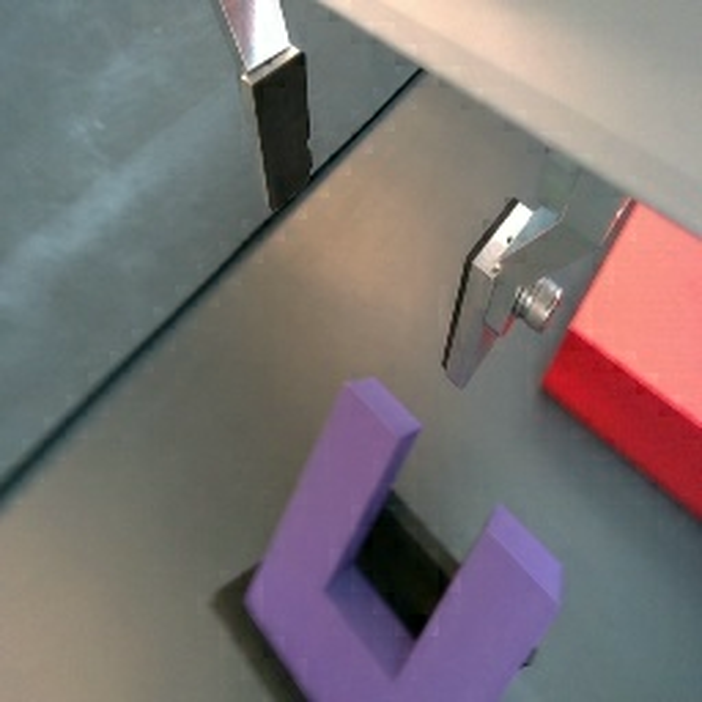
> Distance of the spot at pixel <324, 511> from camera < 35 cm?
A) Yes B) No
A
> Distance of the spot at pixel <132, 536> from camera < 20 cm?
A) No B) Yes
A
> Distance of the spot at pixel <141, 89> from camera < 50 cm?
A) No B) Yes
B
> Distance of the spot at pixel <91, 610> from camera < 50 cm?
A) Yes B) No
A
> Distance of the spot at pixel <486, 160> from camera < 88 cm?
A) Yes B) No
A
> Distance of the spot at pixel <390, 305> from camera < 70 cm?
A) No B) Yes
B
